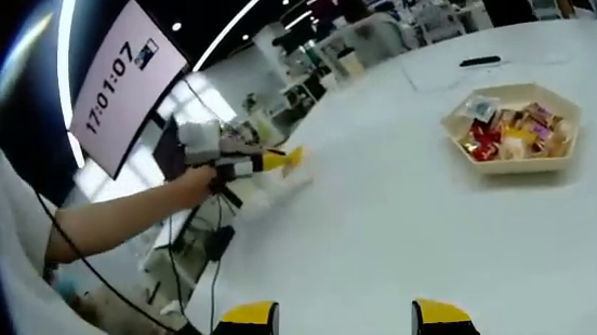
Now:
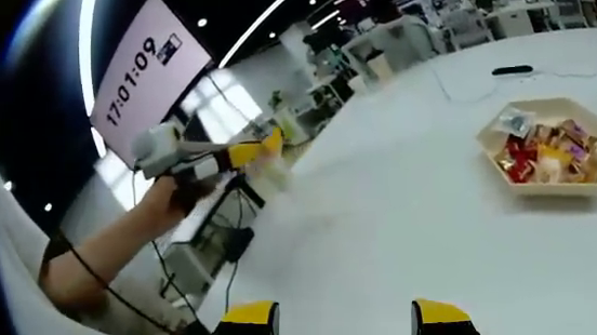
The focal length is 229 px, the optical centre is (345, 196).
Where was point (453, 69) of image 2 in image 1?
[422, 63]
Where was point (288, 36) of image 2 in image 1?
[261, 37]
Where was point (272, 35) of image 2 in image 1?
[245, 37]
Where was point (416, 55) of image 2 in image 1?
[387, 52]
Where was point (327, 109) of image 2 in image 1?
[301, 109]
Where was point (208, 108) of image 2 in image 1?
[183, 112]
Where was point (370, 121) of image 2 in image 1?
[342, 117]
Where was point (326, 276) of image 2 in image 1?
[305, 262]
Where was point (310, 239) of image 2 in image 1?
[289, 230]
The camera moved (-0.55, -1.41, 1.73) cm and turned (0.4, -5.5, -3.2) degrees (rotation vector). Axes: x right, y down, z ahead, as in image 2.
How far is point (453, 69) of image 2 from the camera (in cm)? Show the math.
Match in image 1: (422, 63)
Lens distortion: too large to triangulate
Depth by eye ≈ 61.6 cm
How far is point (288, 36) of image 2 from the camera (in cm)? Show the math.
Match in image 1: (261, 37)
Lens distortion: too large to triangulate
Depth by eye ≈ 446.7 cm
